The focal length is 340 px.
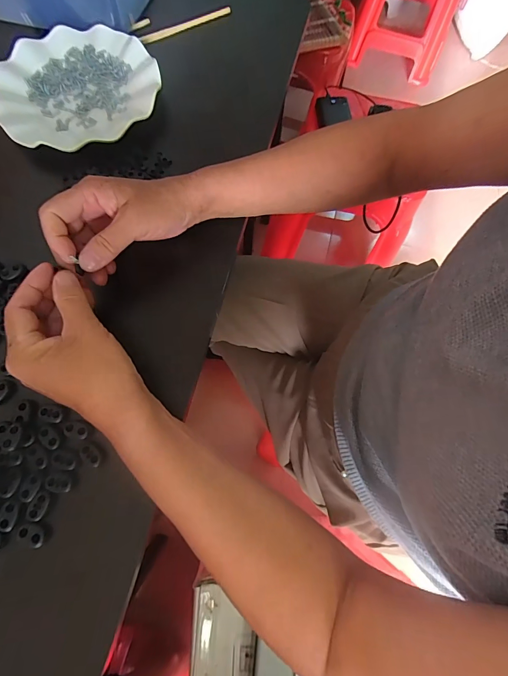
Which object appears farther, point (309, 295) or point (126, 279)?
point (309, 295)

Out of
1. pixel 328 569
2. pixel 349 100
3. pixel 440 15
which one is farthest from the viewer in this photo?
pixel 440 15

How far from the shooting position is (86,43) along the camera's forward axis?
1.271 ft

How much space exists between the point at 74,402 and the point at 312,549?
0.194 metres

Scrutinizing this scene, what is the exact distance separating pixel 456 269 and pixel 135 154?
0.341 m

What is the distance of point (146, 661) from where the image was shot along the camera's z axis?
795 millimetres

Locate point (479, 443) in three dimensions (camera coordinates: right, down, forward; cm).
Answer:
(13.1, 6.0, 20.3)

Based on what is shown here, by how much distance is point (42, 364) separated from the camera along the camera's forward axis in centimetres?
23.3

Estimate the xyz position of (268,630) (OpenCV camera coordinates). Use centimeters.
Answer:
(0.9, 17.6, 22.3)

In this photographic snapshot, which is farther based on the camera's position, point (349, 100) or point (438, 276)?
point (349, 100)

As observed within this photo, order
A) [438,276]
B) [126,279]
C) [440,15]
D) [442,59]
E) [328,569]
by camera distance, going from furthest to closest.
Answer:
1. [442,59]
2. [440,15]
3. [126,279]
4. [438,276]
5. [328,569]

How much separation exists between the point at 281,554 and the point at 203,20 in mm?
617

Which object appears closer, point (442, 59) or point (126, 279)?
point (126, 279)

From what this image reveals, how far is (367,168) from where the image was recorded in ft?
1.042

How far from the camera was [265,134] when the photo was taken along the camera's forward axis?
17.67 inches

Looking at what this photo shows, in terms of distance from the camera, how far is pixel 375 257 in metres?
0.907

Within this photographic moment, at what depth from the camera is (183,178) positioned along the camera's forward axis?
28.5 centimetres

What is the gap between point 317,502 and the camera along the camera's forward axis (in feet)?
1.618

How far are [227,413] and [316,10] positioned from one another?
1.168 meters

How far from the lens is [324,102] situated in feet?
2.397

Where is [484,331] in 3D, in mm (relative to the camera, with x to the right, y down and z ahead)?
(149, -6, 219)

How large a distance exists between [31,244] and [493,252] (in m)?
0.407

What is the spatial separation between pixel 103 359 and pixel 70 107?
335 millimetres
